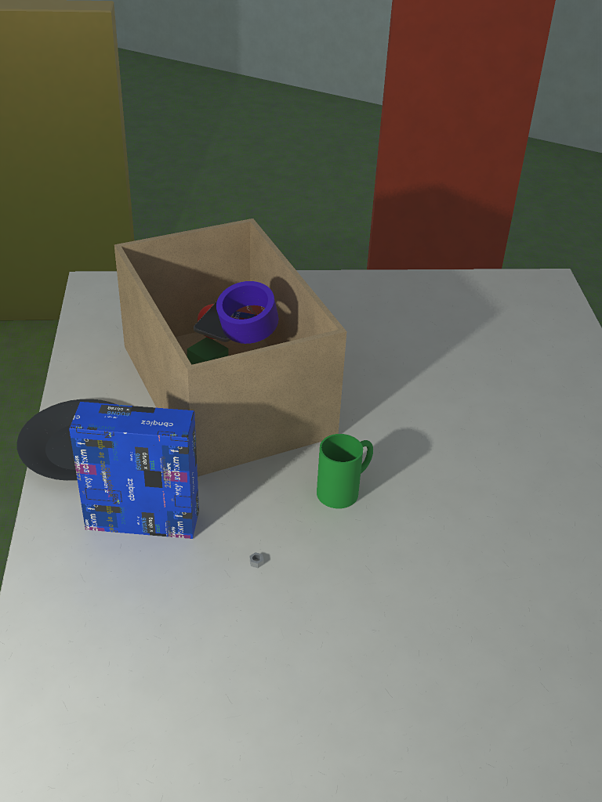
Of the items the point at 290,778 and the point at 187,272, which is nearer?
the point at 290,778

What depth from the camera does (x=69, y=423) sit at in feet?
5.282

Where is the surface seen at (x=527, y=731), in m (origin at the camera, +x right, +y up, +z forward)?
(0.287, -0.417, 1.203)

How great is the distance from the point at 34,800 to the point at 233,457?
1.979ft

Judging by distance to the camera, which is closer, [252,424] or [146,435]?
[146,435]

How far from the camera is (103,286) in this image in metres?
1.944

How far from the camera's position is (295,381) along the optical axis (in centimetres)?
149.4

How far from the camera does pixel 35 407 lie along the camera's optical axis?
302.8 cm

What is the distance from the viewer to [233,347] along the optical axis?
70.70 inches

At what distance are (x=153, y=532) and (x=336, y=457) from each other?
0.308 meters

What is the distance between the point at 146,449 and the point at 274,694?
14.61 inches

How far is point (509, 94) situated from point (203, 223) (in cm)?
172.4

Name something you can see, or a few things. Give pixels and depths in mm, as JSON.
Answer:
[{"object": "nut", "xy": [255, 562], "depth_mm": 1385}, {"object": "mug", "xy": [341, 475], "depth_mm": 1442}]

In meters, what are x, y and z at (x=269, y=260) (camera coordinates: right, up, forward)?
(-0.056, 0.249, 1.687)

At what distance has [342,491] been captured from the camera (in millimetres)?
1464

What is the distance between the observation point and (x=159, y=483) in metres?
1.358

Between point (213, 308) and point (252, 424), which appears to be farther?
point (213, 308)

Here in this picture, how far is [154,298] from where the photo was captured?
1.740 metres
